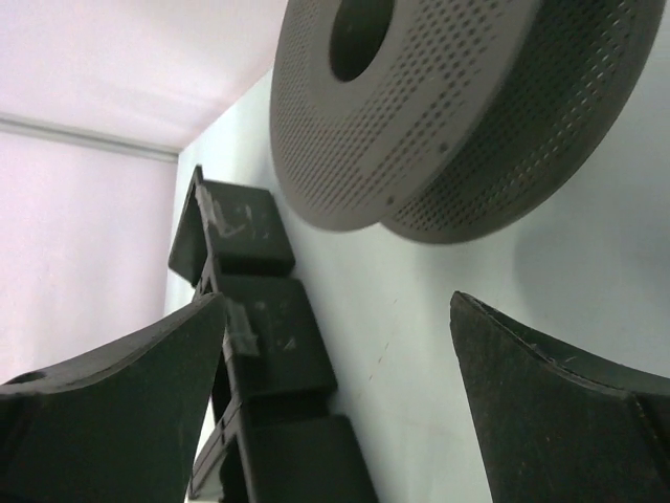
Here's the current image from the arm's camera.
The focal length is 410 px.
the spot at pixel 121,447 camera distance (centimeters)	7.9
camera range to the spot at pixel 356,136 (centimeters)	17.8
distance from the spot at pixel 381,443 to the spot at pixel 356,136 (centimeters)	18.1
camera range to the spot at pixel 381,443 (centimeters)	24.8
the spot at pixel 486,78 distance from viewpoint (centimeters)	12.1
